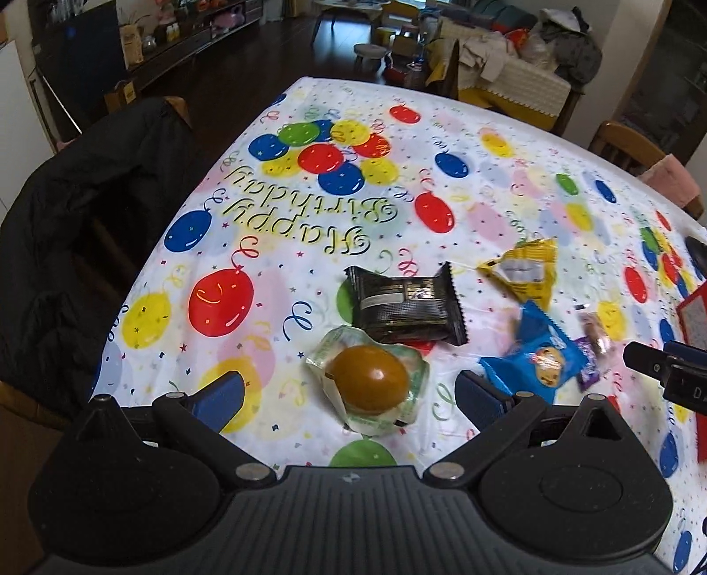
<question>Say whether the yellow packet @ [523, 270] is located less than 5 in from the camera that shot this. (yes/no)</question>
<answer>No</answer>
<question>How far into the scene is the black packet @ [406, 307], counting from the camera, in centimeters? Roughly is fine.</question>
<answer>20 cm</answer>
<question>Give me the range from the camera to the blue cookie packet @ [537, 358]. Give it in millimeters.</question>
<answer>174 mm</answer>
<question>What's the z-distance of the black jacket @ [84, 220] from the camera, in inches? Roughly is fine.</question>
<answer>11 in</answer>
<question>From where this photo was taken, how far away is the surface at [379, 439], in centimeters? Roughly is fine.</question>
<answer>18 cm</answer>
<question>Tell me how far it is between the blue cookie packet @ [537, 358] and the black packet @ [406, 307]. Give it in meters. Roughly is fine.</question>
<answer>0.09 m</answer>
